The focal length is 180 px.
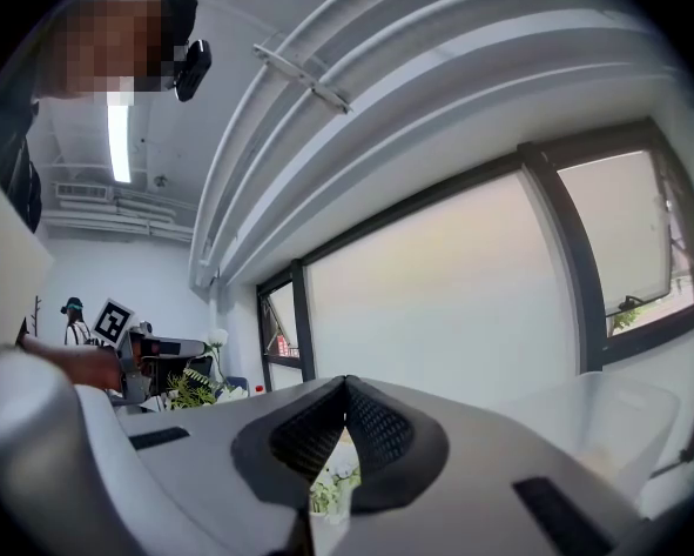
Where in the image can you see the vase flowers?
(327,493)

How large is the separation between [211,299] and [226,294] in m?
0.213

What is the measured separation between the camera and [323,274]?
4.204 ft

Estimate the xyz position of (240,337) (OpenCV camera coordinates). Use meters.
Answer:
(-1.150, 0.634, 1.678)

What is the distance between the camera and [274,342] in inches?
69.27

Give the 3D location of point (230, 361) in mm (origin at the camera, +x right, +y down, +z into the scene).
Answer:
(-1458, 1027, 1852)

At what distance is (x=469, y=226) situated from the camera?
0.675 m

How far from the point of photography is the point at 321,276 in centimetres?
130.2

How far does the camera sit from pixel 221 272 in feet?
6.359

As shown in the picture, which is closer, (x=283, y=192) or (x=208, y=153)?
(x=283, y=192)

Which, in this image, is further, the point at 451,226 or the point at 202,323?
the point at 202,323

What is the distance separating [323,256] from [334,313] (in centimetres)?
41.8

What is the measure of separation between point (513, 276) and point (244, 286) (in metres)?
2.234

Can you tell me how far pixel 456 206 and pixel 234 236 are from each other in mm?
1426

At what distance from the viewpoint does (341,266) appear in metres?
1.172

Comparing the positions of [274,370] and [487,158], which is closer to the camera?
[487,158]

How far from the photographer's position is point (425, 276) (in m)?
0.797

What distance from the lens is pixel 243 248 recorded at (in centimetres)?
146.3
